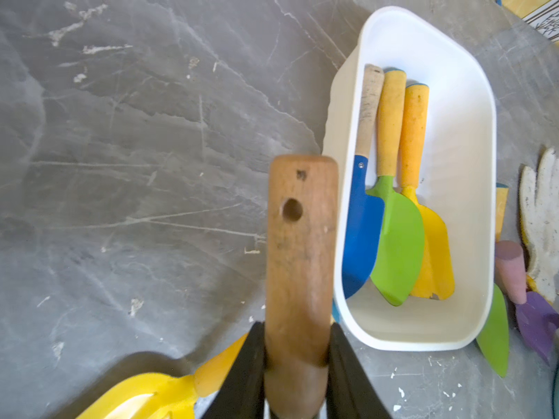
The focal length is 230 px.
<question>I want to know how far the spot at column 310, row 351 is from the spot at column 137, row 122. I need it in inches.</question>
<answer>7.1 in</answer>
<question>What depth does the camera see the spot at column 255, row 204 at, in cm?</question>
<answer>19.8 cm</answer>
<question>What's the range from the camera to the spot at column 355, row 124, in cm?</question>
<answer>15.6 cm</answer>
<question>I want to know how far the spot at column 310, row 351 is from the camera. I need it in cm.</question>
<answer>7.5 cm</answer>
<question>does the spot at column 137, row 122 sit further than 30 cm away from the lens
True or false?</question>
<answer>False</answer>
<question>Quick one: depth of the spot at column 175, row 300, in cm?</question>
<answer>17.5 cm</answer>
